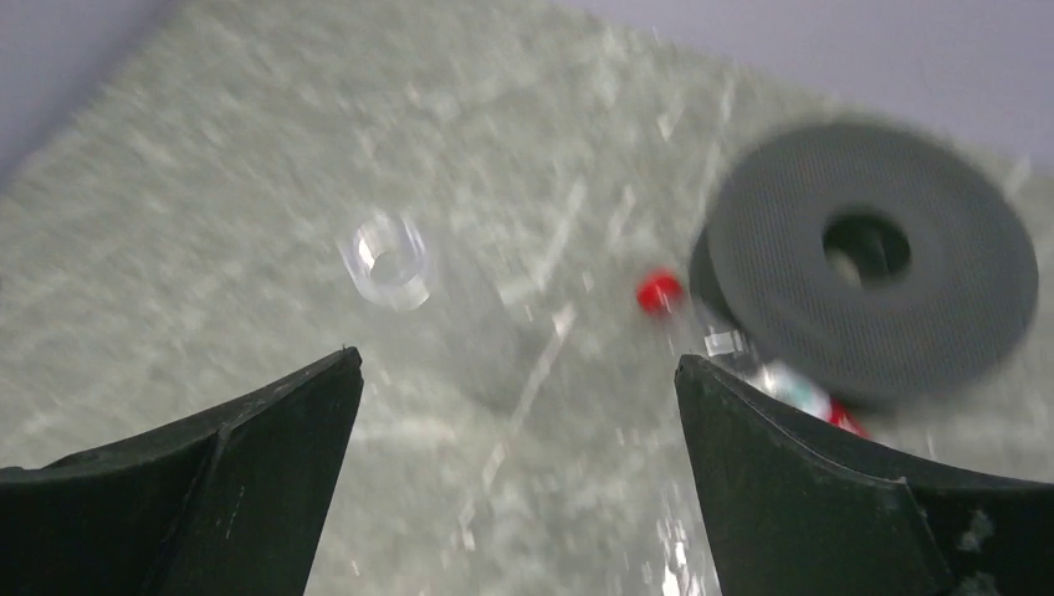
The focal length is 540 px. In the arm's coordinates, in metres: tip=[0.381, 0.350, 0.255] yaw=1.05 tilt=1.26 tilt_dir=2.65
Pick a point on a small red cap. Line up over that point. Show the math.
Small red cap: pixel (660, 291)
Going straight down, the gripper lands at: (560, 456)
Gap right in the picture ≈ 0.073 m
Gap up in the picture ≈ 0.109 m
Picture right, in the arm's axes = (cos(yaw), sin(yaw)) = (cos(1.05), sin(1.05)) = (0.498, 0.867)
Picture up, in the arm's axes = (-sin(yaw), cos(yaw)) = (-0.867, 0.498)
Move = gap right · picture right + gap up · picture up = 0.073 · (0.498, 0.867) + 0.109 · (-0.867, 0.498) = (-0.058, 0.118) m
New position = tip + move = (0.381, 0.350) + (-0.058, 0.118) = (0.323, 0.468) m
Length of the move = √((-0.058)² + 0.118²) = 0.131 m
Lined up before moving (within 0.02 m)? 0.131 ≥ 0.02, so no
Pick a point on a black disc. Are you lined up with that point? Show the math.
Black disc: pixel (847, 195)
Going straight down, the gripper lands at: (560, 456)
Gap right in the picture ≈ 0.197 m
Gap up in the picture ≈ 0.158 m
Picture right, in the arm's axes = (cos(yaw), sin(yaw)) = (cos(1.05), sin(1.05)) = (0.498, 0.867)
Picture up, in the arm's axes = (-sin(yaw), cos(yaw)) = (-0.867, 0.498)
Move = gap right · picture right + gap up · picture up = 0.197 · (0.498, 0.867) + 0.158 · (-0.867, 0.498) = (-0.039, 0.249) m
New position = tip + move = (0.381, 0.350) + (-0.039, 0.249) = (0.342, 0.599) m
Length of the move = √((-0.039)² + 0.249²) = 0.252 m
Lined up (within 0.02 m)? 0.252 ≥ 0.02, so no
